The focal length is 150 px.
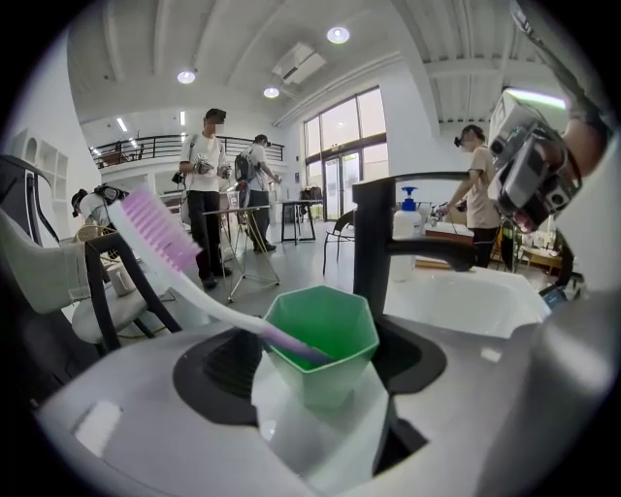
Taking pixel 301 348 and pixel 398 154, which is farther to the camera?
pixel 398 154

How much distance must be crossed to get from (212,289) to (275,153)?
19.892ft

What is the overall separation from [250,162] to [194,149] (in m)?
0.811

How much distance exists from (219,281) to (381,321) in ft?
5.097

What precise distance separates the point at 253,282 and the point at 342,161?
185.02 inches

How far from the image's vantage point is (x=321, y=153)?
4795 millimetres

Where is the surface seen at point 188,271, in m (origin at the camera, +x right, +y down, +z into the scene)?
(-1.558, 0.297, 1.497)

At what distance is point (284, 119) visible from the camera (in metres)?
4.757

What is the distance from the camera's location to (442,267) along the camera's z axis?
1.013 feet

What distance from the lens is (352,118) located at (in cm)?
363.2

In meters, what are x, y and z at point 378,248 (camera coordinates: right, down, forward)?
(0.063, 0.000, 0.132)

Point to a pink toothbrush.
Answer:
(159,237)

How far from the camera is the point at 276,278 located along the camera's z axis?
1.351 meters

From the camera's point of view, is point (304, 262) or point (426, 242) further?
point (304, 262)

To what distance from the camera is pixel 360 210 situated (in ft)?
0.426

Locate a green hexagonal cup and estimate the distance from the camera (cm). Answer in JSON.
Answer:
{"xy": [325, 336], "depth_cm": 10.2}

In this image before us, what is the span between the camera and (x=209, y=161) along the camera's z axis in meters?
1.106

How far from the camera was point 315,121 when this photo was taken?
4.573 m

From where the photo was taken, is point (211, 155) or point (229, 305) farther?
point (211, 155)
